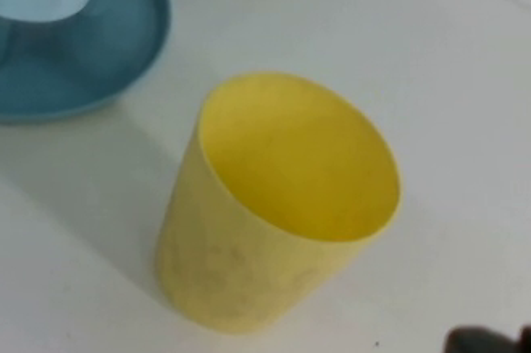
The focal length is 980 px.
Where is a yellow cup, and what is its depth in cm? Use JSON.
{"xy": [289, 184], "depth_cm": 39.6}
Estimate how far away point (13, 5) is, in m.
0.379
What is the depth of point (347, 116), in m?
0.371
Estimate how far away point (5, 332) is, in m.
0.365
